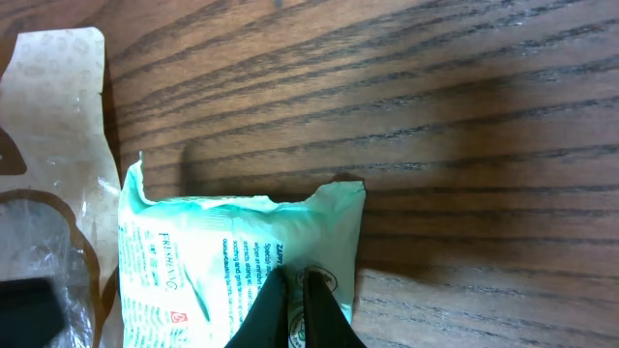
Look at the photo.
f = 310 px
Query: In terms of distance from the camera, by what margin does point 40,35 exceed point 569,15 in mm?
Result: approx. 66mm
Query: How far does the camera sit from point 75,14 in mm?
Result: approx. 132mm
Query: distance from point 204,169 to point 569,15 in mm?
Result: approx. 117mm
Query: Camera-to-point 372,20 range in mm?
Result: approx. 86mm
